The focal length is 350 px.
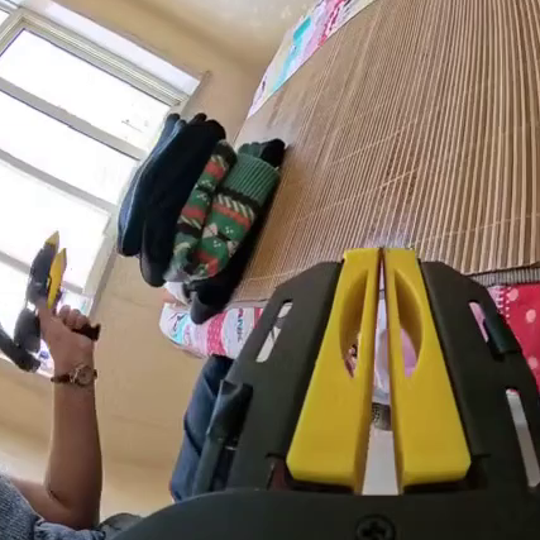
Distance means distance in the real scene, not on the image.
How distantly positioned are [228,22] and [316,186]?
1.898m

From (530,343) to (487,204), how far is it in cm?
12.6

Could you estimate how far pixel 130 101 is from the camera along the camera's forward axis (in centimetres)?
206.7

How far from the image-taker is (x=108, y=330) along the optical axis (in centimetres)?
172.7

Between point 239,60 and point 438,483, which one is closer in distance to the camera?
point 438,483

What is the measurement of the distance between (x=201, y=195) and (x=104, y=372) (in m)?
1.358

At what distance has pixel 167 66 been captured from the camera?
1968 millimetres

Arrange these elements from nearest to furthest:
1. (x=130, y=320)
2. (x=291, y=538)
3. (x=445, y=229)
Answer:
(x=291, y=538)
(x=445, y=229)
(x=130, y=320)

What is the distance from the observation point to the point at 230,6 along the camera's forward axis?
1743mm

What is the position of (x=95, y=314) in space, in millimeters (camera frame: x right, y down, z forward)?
(-887, 217, 1718)

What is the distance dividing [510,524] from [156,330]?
189.3 centimetres

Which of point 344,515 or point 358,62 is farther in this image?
point 358,62

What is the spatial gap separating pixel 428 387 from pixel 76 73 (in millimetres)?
2600

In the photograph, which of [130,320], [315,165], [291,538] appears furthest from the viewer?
[130,320]

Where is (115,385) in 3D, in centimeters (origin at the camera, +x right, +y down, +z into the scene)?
(-78.7, 55.4, 167.5)

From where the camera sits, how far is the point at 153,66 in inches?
78.55

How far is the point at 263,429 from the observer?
0.069 m

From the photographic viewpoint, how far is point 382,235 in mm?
358

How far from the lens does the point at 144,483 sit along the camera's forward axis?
1594 mm

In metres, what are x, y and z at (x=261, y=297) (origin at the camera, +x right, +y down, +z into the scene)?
(-0.015, 0.044, 0.580)

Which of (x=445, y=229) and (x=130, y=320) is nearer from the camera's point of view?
(x=445, y=229)

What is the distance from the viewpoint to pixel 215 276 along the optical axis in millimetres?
683

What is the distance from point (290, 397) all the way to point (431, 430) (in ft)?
0.098
